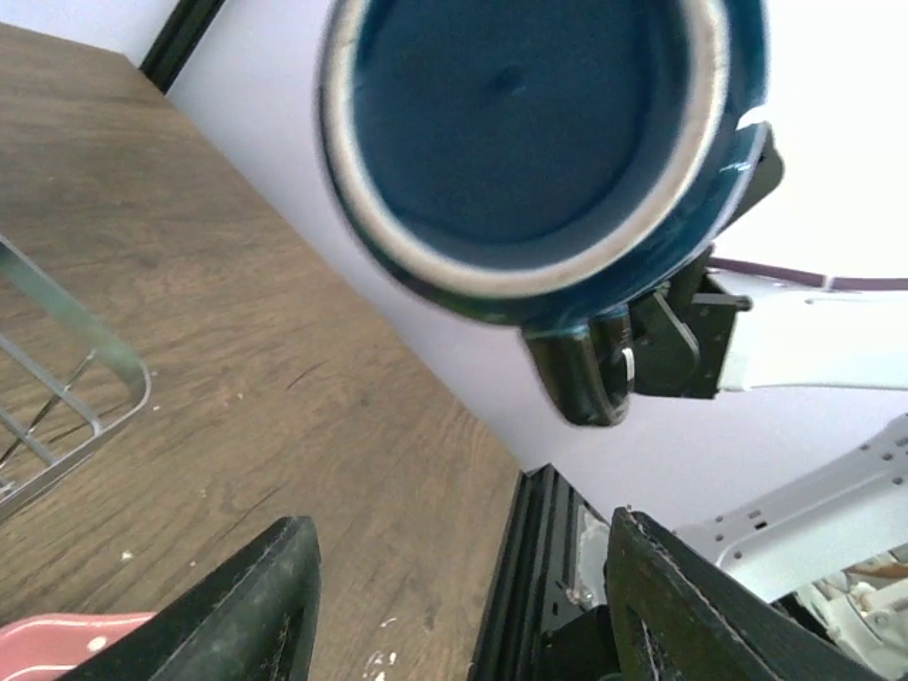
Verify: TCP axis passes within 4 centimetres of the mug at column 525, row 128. no
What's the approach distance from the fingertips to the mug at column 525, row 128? 1.3 inches
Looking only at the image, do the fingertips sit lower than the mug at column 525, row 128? yes
